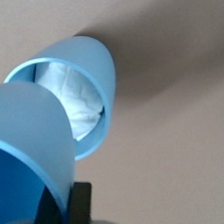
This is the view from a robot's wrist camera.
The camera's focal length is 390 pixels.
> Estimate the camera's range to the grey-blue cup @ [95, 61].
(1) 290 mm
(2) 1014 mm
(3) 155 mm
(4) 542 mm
(1)
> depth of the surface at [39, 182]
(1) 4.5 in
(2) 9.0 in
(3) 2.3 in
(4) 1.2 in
(2)
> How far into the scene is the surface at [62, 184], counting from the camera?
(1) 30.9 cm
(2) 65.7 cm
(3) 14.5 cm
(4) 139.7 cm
(3)
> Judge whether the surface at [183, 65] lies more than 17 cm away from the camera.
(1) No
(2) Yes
(2)
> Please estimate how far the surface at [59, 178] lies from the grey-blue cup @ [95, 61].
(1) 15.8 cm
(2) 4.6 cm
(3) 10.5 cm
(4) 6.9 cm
(1)
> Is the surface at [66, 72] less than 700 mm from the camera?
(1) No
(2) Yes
(2)
